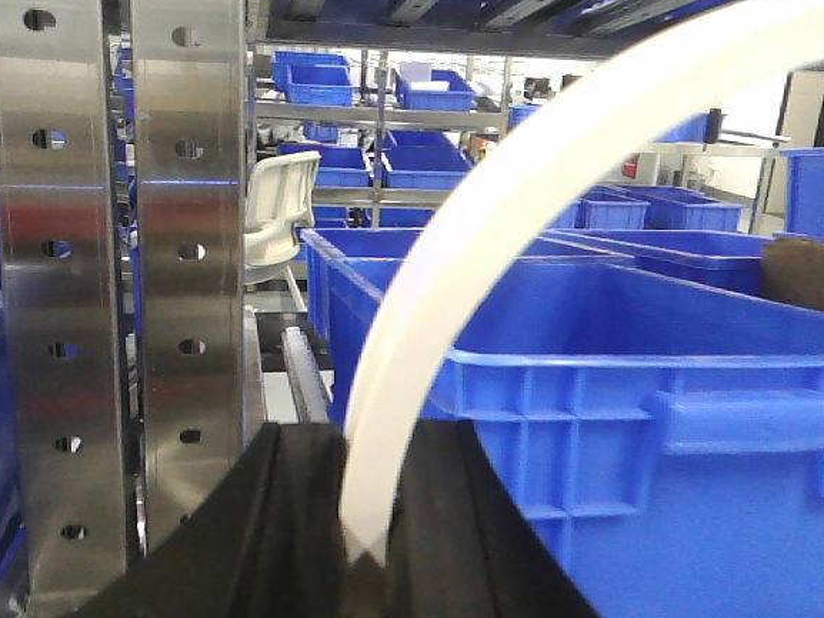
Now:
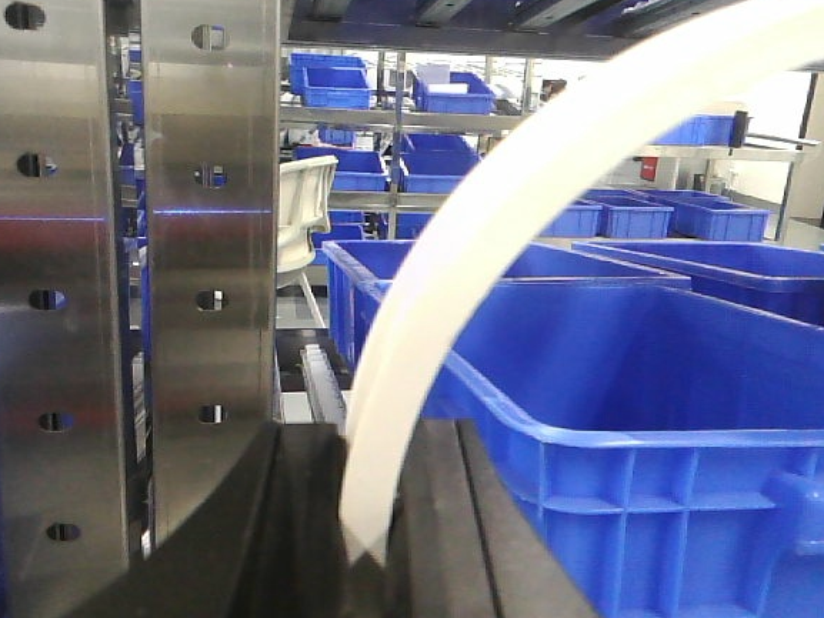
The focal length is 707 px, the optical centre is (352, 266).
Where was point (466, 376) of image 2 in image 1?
hidden
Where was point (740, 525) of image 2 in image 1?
[625, 435]
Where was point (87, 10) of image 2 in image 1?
[89, 16]
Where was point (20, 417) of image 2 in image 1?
[35, 346]
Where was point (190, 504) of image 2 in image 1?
[174, 422]
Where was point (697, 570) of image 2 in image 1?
[589, 471]
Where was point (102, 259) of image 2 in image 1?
[101, 215]
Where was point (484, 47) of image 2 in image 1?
[453, 46]
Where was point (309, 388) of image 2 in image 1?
[288, 367]
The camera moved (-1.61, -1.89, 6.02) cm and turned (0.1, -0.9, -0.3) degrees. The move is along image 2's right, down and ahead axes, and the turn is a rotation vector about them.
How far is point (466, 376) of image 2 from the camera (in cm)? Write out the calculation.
Match in image 1: hidden, so can't triangulate
Estimated depth ≈ 33.7 cm
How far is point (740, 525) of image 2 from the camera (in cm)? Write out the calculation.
Match in image 1: (625, 435)
Lens distortion: small
Corrected for the turn = (625, 435) rotated by (-0.1, 0.9, 0.3) degrees = (637, 439)
Shift in x = 637 − 740 = -103 px
Pixels from centre = 637 − 352 = 285 px
Depth = (focal length × move right − pixels from centre × move ahead) ÷ shift = (707 × (-1.61) − 285 × 6.02) ÷ (-103) = (-1138.27 − 1715.7) ÷ (-103) = -2853.97 ÷ (-103) = 27.7 cm
